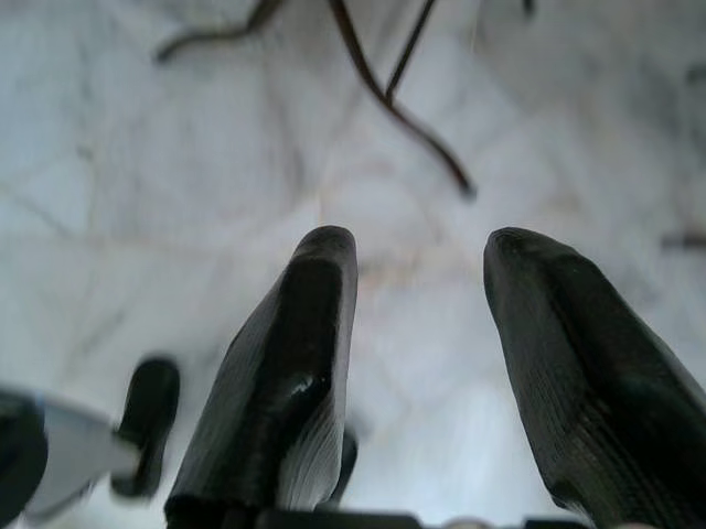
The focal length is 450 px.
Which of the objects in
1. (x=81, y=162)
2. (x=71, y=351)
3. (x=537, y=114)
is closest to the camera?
(x=71, y=351)

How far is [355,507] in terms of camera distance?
0.64 meters

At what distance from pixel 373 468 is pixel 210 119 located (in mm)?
666

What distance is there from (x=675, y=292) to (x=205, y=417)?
98.2 centimetres

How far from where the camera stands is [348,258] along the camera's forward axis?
85 millimetres

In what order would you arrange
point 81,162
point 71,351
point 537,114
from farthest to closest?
point 537,114 > point 81,162 > point 71,351

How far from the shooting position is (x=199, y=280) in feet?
2.36

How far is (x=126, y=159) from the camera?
800 mm

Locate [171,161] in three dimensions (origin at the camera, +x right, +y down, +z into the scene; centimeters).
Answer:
(-32.3, -17.3, 80.1)

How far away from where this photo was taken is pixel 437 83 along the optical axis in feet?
2.92

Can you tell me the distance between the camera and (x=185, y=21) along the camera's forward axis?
0.90m

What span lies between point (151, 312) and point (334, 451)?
0.70m

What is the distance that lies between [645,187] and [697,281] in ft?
0.65

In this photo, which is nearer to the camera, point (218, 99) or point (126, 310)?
point (126, 310)

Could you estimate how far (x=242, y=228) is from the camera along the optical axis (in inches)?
29.80

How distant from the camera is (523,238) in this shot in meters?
0.09

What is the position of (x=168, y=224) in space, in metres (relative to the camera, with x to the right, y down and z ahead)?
(-0.308, -0.057, 0.751)

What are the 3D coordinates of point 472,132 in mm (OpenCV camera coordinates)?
(232, -242, 864)

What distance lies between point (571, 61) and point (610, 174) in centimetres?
26.2

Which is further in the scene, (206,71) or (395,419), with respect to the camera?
(206,71)

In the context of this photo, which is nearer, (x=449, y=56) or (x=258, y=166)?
(x=258, y=166)

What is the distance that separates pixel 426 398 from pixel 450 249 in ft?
0.84

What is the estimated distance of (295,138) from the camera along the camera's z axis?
0.83 metres
